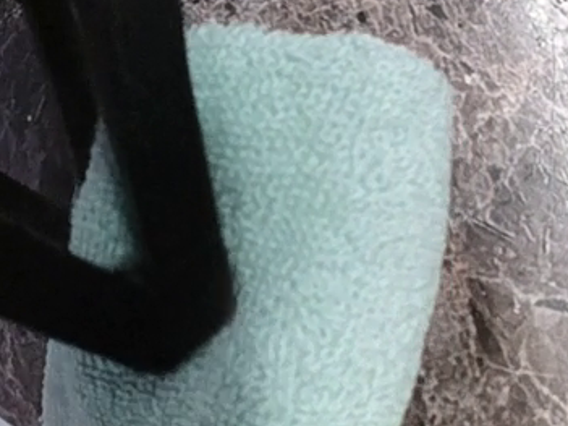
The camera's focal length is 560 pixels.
Which is further off, the point at (507, 60) or the point at (373, 379)?
Options: the point at (507, 60) | the point at (373, 379)
=> the point at (507, 60)
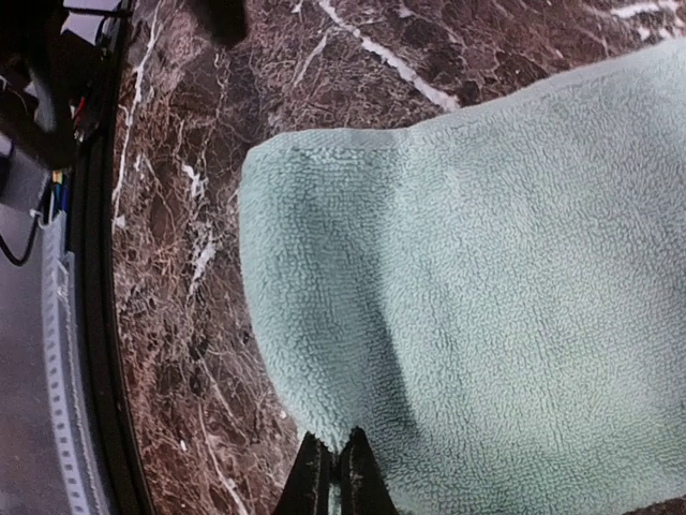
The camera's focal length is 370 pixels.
Which is further off, the point at (614, 171) or the point at (176, 235)?
Options: the point at (614, 171) | the point at (176, 235)
=> the point at (176, 235)
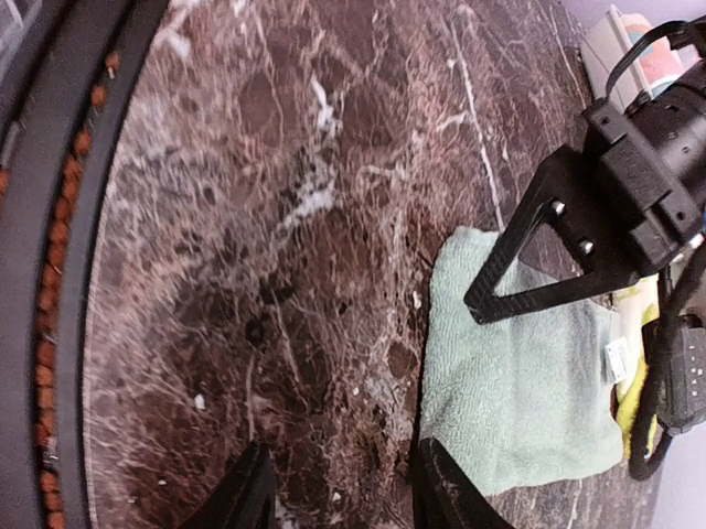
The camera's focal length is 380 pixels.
Which is further off, the point at (79, 314) or the point at (333, 107)?
Options: the point at (333, 107) | the point at (79, 314)
=> the point at (333, 107)
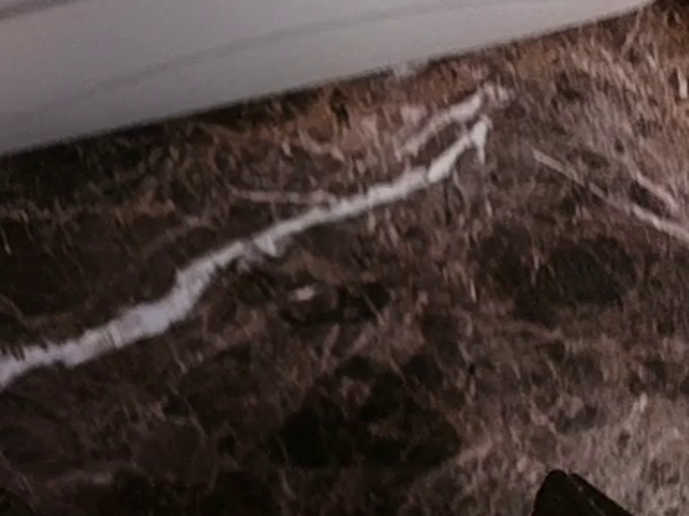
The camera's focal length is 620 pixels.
Which is further off, the point at (435, 303) or the point at (515, 70)?
Options: the point at (515, 70) | the point at (435, 303)
=> the point at (515, 70)
